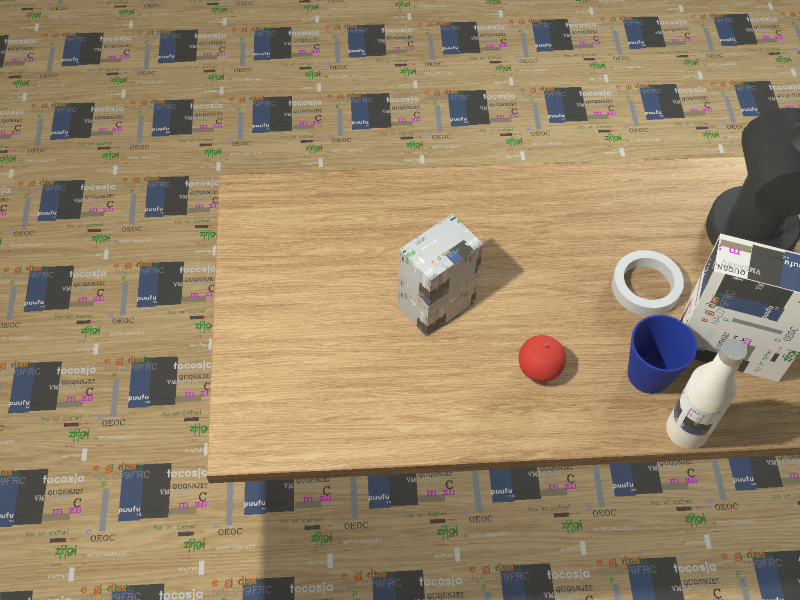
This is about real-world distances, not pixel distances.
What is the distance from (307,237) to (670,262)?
559 millimetres

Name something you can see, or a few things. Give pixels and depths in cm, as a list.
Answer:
- box [748, 305]: 139.0 cm
- cup [659, 351]: 151.9 cm

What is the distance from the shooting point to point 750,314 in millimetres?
1405

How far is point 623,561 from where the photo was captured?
6.774 feet

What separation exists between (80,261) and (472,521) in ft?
3.54

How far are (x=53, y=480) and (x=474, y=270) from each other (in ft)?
3.65

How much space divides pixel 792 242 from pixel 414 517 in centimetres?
92.3

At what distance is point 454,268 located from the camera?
56.78 inches

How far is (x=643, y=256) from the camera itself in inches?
63.04

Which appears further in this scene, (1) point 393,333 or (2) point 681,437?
(1) point 393,333

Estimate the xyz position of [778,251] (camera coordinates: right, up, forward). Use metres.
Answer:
(0.494, 0.063, 1.370)

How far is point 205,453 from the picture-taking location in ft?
7.12

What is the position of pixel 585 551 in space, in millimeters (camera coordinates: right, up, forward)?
(367, -497, 2074)

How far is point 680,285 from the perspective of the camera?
1.57 meters

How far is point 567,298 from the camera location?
158.7cm

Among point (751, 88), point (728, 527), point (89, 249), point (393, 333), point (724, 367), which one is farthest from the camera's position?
point (751, 88)

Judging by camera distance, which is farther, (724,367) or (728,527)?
(728,527)

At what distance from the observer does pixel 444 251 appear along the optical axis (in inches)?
56.76
